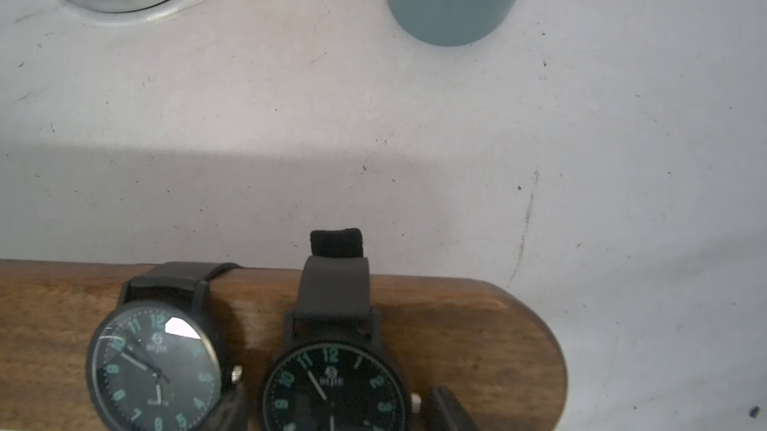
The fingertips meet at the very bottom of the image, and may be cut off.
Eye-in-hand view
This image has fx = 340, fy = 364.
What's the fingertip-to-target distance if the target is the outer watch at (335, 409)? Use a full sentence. From the fingertips, the distance to the outer watch at (335, 409) comes to 0.2 inches.
